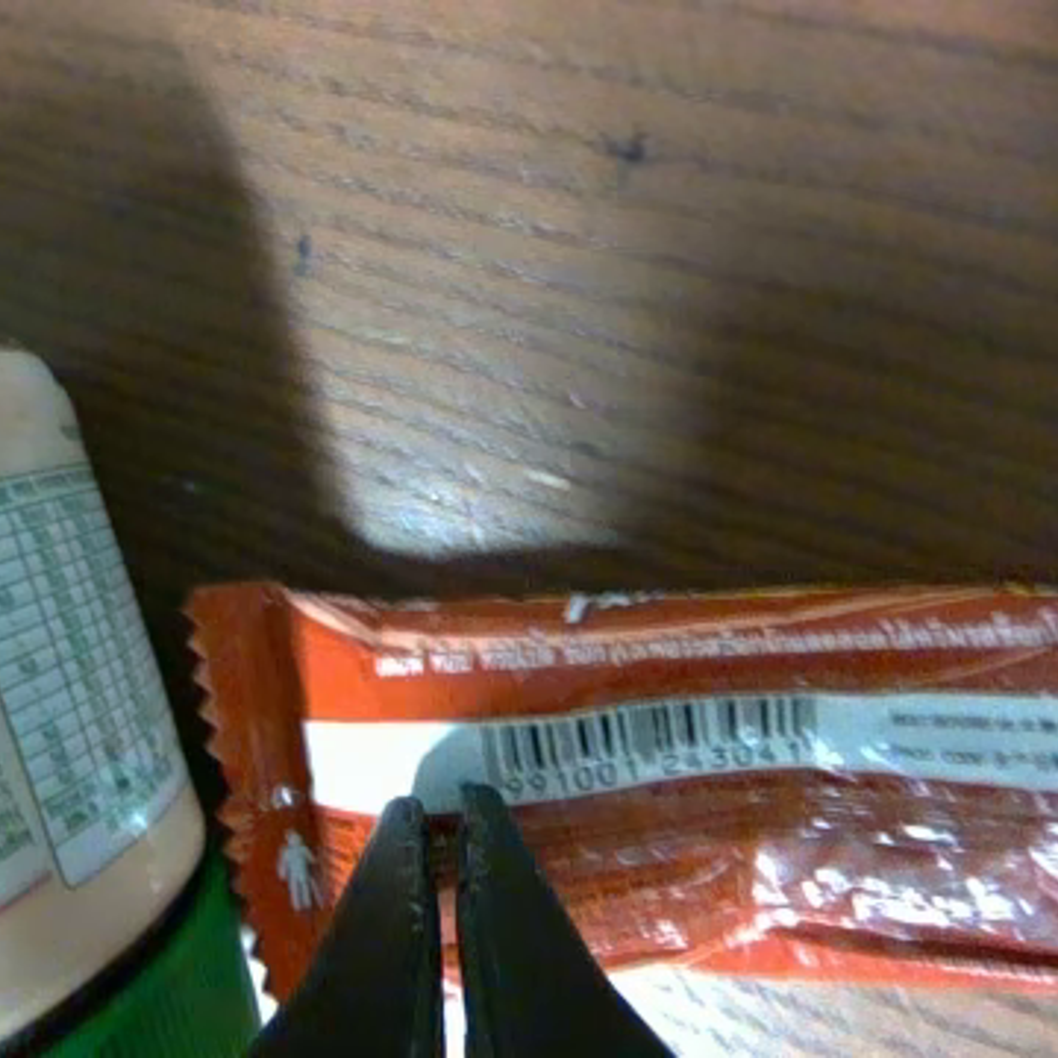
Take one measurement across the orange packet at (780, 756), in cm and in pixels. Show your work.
Real span ≈ 4.3 cm
Edge pixels: (780, 592), (780, 977)
Span in the image = 977 − 592 = 385 px
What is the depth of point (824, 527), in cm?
9.8
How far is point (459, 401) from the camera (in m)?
0.106
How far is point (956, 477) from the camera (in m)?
0.094
